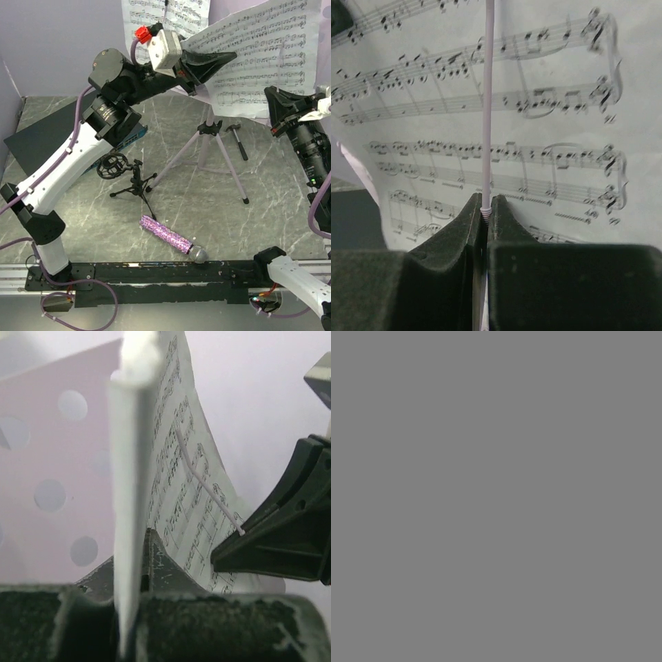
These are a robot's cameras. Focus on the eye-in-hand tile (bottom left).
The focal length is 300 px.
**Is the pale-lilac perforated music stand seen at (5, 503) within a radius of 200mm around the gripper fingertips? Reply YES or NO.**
YES

